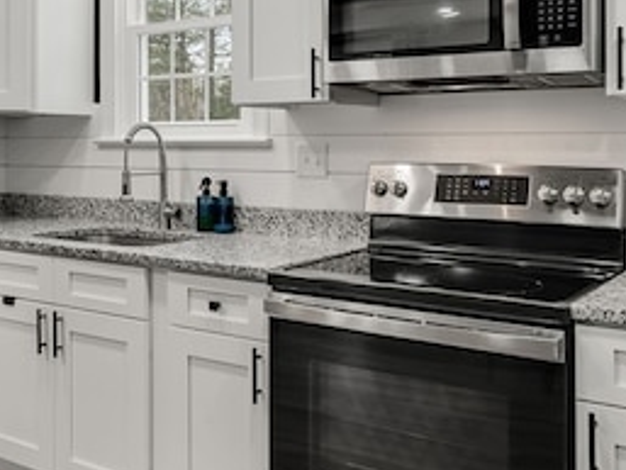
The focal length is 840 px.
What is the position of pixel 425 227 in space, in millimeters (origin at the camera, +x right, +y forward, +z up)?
(346, 2678, 29)

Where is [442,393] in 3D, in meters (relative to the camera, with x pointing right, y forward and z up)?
(0.30, 2.06, -0.37)

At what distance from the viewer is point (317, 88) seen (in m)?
2.60

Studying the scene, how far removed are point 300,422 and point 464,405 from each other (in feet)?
1.58

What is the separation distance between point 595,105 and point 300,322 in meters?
1.05

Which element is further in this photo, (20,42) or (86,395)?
(20,42)

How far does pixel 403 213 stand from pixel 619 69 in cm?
82

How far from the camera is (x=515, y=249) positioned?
8.29ft

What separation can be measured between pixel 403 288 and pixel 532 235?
602 millimetres

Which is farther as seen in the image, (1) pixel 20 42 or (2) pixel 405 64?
(1) pixel 20 42

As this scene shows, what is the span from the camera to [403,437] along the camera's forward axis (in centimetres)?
214

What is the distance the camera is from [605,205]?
94.1 inches

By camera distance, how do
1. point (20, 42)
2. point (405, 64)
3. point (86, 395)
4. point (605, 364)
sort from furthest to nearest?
point (20, 42) > point (86, 395) > point (405, 64) > point (605, 364)

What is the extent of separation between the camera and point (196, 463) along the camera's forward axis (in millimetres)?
2593

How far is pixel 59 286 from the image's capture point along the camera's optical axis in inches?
112

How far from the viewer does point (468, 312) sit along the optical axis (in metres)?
2.00

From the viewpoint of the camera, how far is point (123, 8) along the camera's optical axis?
11.8 feet

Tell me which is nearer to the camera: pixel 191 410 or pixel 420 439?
pixel 420 439

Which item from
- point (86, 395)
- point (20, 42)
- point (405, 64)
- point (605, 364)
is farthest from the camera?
point (20, 42)

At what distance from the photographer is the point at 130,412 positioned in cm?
273

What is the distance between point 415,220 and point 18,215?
212 centimetres

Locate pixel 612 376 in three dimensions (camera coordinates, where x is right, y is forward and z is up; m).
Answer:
(0.63, 1.89, -0.29)

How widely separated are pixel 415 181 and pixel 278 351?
73cm
